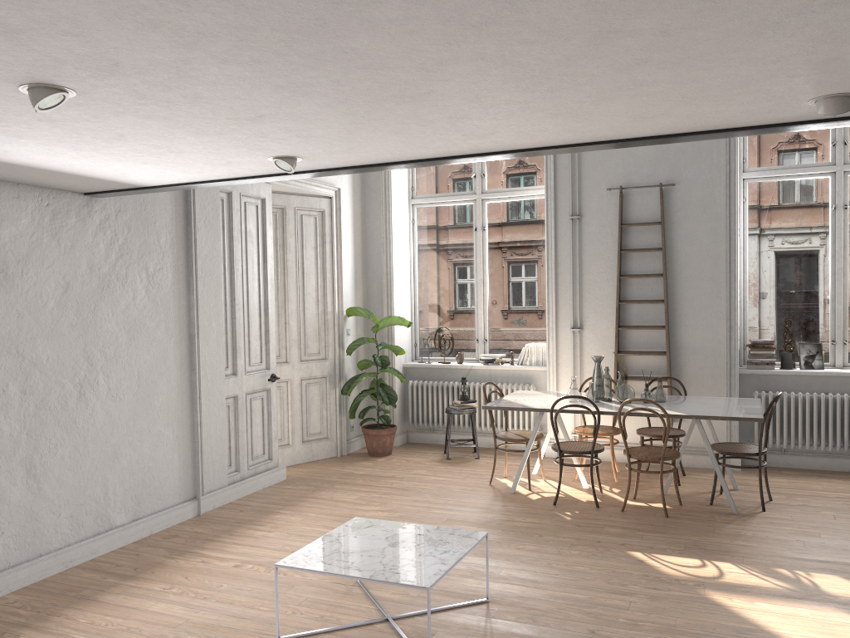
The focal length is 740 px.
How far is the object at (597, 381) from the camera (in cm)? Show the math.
Endpoints: (597, 355), (598, 400)
Real size ≈ 41.1 cm
Apparent size = √((598 - 597)² + (400 - 355)²) = 45 px
Distance from the camera = focal length · real size / apparent size = 740 · 41.1 / 45 = 675.9 cm
